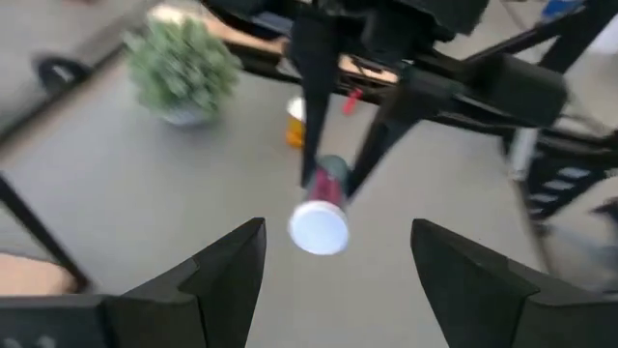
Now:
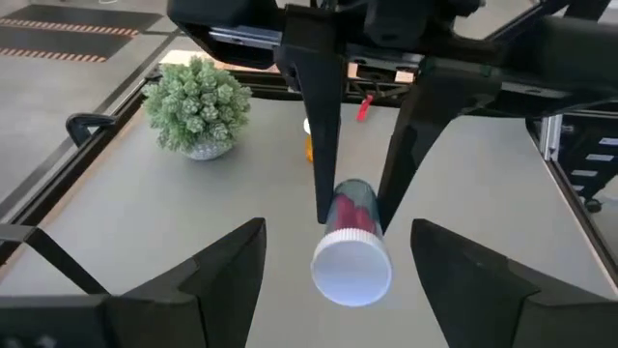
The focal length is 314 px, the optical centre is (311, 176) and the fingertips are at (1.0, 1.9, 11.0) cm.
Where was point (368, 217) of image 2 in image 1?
[338, 192]
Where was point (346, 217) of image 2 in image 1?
[323, 190]
